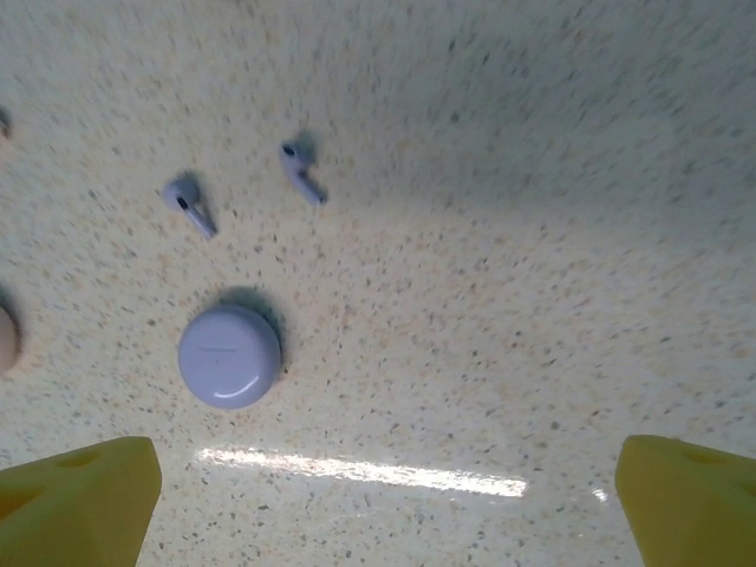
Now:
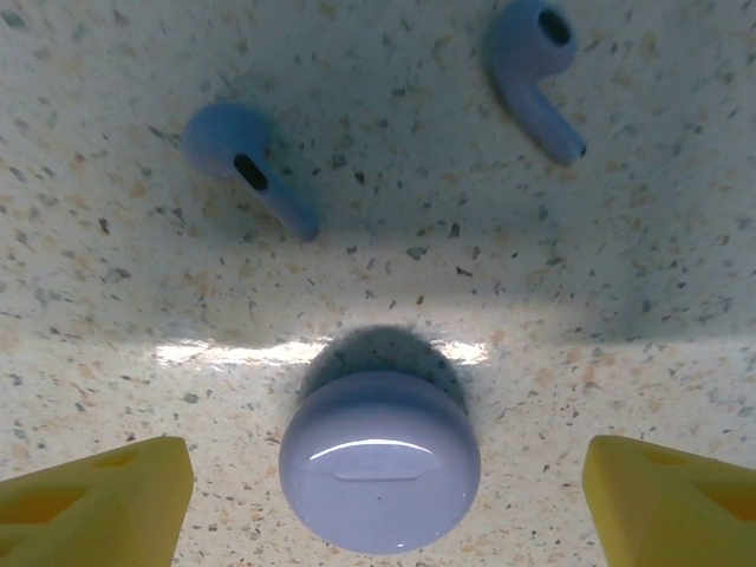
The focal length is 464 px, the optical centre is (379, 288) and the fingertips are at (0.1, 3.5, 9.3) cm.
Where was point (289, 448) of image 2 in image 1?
[184, 336]
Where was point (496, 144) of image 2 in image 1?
[290, 200]
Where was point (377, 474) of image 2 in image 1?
[218, 346]
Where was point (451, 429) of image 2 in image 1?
[260, 333]
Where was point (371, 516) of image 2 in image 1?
[215, 374]
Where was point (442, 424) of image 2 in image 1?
[253, 327]
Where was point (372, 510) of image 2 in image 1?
[215, 370]
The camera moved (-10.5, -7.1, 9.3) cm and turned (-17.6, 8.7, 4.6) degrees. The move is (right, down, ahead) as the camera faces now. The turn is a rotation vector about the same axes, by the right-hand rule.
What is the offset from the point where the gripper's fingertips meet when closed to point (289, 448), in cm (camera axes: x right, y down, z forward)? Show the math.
Same point in image 1: (184, 336)
Lens distortion: small
Without the rotation = (184, 336) rotated by (17.6, -8.7, -4.6) degrees = (91, 210)
Parallax in y = 210 - 448 = -238 px
Pixels from centre = 210 - 288 = -78 px
Depth = (focal length · move down - pixels from centre · move ahead) / parallax = (464 · (-7.1) - (-78) · 9.3) / (-238) = (-3294.4 - (-725.4)) / (-238) = -2569 / (-238) = 10.8 cm
Right of the camera = (x - centre x) · depth / focal length = (289 - 379) · 10.8 / 464 = -2.1 cm
Down from the camera = (y - centre y) · depth / focal length = (448 - 288) · 10.8 / 464 = 3.7 cm
From the fingertips = (right, down, depth) - fingertips = (-2.1, 3.7, 10.8) - (0.1, 3.5, 9.3) = (-2.2, 0.2, 1.5) cm
Would closing now pinch that exact spot? maybe
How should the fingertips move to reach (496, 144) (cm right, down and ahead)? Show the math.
Same point in image 1: (290, 200)
Lens distortion: small
Without the rotation = (290, 200) rotated by (17.6, -8.7, -4.6) degrees = (184, 42)
Parallax in x = 184 - 496 = -312 px
Pixels from centre = 184 - 379 = -195 px
Depth = (focal length · move right - pixels from centre · move ahead) / parallax = (464 · (-10.5) - (-195) · 9.3) / (-312) = (-4872 - (-1813.5)) / (-312) = -3058.5 / (-312) = 9.8 cm
Right of the camera = (x - centre x) · depth / focal length = (496 - 379) · 9.8 / 464 = 2.5 cm
Down from the camera = (y - centre y) · depth / focal length = (144 - 288) · 9.8 / 464 = -3.0 cm
From the fingertips = (right, down, depth) - fingertips = (2.5, -3.0, 9.8) - (0.1, 3.5, 9.3) = (2.4, -6.5, 0.5) cm
Would closing now pinch that exact spot? no
